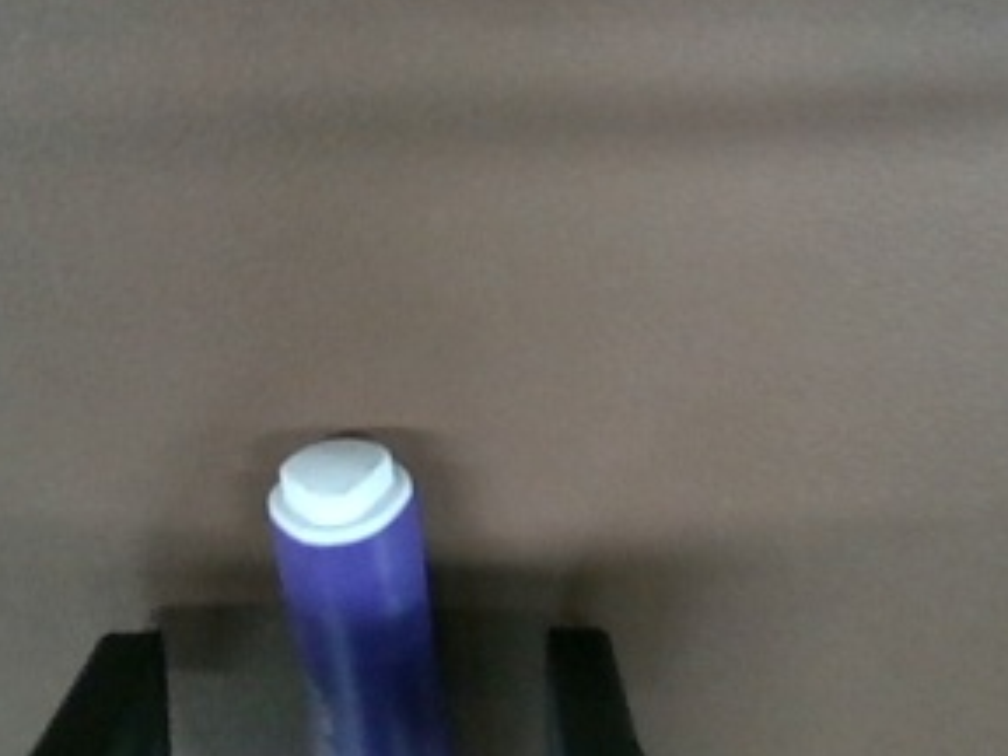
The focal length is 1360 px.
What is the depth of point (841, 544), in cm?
15.0
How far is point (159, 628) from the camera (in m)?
0.156
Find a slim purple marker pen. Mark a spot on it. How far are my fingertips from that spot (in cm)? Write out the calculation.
Where the fingertips would meet: at (356, 703), depth ≈ 16.4 cm
Slim purple marker pen: at (379, 736), depth ≈ 14.7 cm
Forward = object depth − fingertip depth = 14.7 − 16.4 = -1.7 cm
Right of the fingertips ≈ 0.4 cm
Down from the fingertips ≈ -0.3 cm
Straight-line distance = √(forward² + right² + down²) = √((-1.7)² + 0.4² + (-0.3)²) = 1.8 cm
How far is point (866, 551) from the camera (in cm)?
15.0
